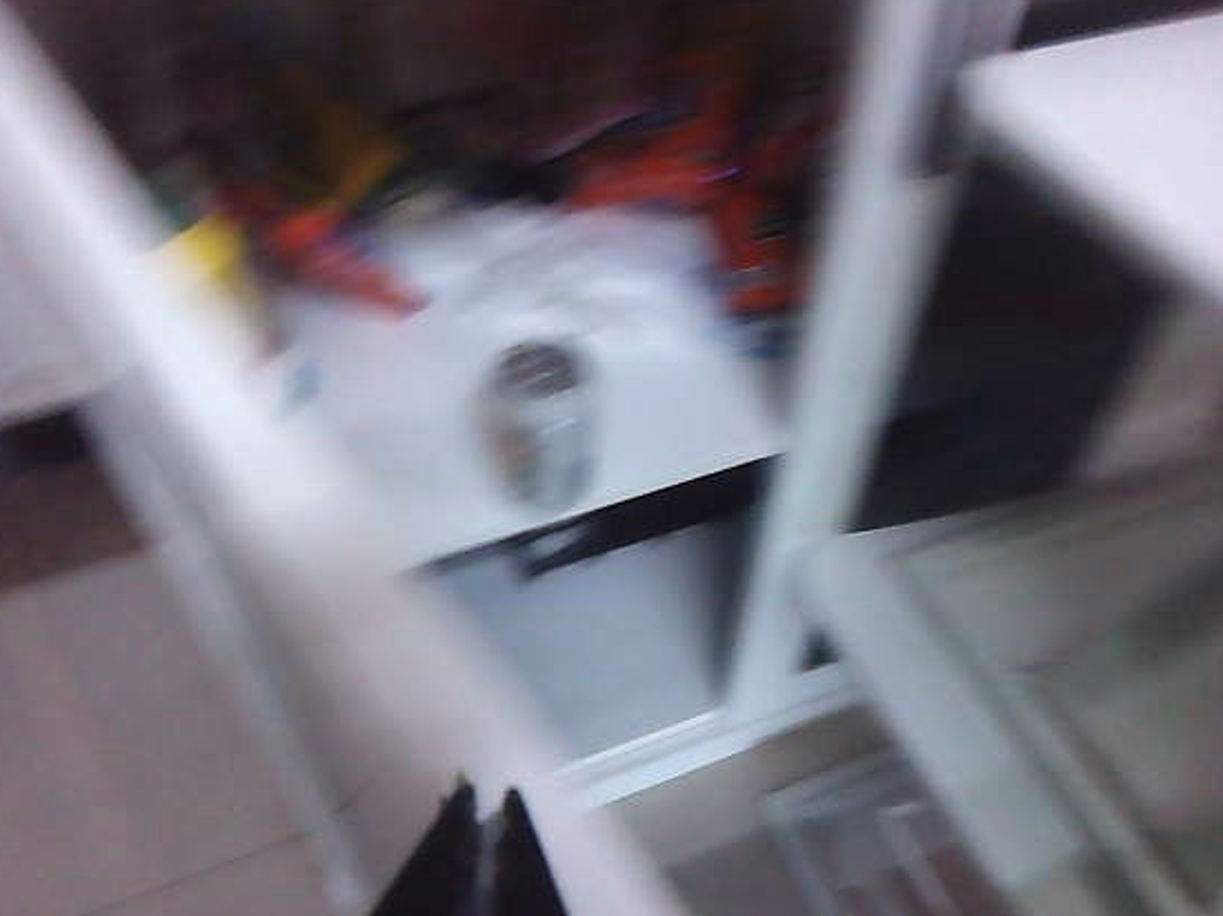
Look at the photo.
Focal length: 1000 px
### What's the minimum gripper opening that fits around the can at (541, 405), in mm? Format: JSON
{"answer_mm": 65}

